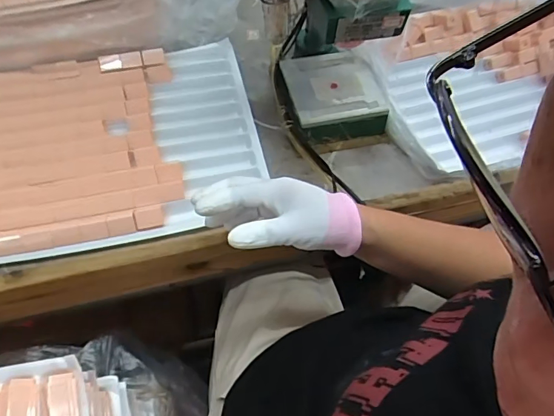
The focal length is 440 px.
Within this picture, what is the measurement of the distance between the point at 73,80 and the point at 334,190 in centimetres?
39.0

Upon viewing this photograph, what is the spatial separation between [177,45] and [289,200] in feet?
1.340

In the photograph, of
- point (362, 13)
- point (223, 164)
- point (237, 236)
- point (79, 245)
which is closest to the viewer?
point (237, 236)

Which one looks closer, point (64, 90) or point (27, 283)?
point (27, 283)

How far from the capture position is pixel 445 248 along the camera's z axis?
42.1 centimetres

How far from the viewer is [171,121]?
60.3 cm

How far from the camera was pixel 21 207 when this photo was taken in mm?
515

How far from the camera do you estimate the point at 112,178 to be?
1.776 feet

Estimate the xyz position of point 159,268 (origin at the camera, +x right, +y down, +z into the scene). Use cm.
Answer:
(-13.5, 6.9, 50.7)

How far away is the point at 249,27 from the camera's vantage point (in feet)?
2.365

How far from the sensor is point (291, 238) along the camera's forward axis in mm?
376

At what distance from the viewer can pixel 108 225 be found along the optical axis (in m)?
0.502

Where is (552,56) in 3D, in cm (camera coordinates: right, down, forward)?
(41.0, -22.5, 65.6)

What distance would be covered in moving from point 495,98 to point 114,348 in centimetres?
66.0

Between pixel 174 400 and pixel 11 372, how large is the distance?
1.017ft

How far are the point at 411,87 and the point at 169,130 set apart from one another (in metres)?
0.357

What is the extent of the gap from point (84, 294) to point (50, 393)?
0.168 m

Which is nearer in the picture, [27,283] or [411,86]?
[27,283]

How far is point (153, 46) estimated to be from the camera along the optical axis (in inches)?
25.65

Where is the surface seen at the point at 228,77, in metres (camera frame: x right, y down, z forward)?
(-0.071, -0.190, 0.646)

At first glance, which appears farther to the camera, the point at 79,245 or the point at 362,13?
the point at 79,245

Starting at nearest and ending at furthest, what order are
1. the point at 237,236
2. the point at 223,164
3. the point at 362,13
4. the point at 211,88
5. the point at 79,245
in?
the point at 237,236 < the point at 362,13 < the point at 79,245 < the point at 223,164 < the point at 211,88

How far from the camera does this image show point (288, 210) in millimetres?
389
